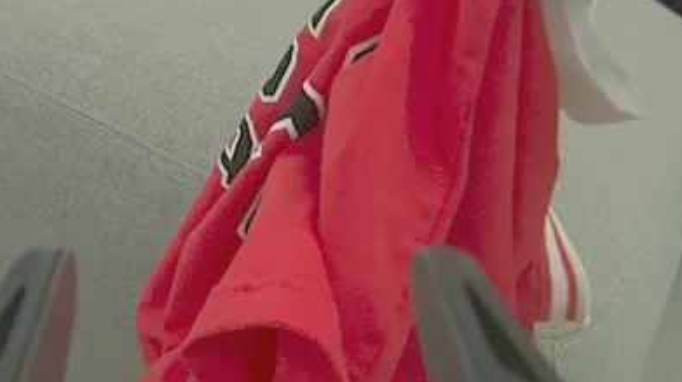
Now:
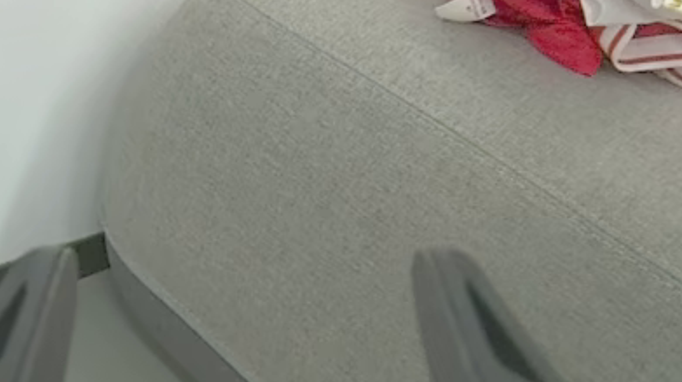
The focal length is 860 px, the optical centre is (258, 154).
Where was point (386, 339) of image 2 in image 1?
[93, 319]
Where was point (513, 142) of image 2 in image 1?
[160, 131]
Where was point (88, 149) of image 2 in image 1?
out of view
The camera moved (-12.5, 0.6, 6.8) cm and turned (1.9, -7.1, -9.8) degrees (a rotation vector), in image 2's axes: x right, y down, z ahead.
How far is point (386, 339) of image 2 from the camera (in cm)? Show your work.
Same point in image 1: (93, 319)
Lens distortion: small
Without the rotation = (93, 319) rotated by (-1.9, 7.1, 9.8) degrees = (173, 324)
Parallax in x = 173 - 386 = -213 px
Pixels from centre = 173 - 258 = -85 px
Depth = (focal length * move right - pixels from centre * move ahead) / parallax = (860 * (-12.5) - (-85) * 6.8) / (-213) = (-10750 - (-578)) / (-213) = -10172 / (-213) = 47.8 cm
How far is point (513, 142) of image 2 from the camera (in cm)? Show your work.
Same point in image 1: (160, 131)
Lens distortion: small
Without the rotation = (160, 131) rotated by (-1.9, 7.1, 9.8) degrees = (269, 152)
Parallax in x = 269 - 513 = -244 px
Pixels from centre = 269 - 258 = 11 px
Depth = (focal length * move right - pixels from centre * move ahead) / parallax = (860 * (-12.5) - 11 * 6.8) / (-244) = (-10750 - 74.8) / (-244) = -10824.8 / (-244) = 44.4 cm
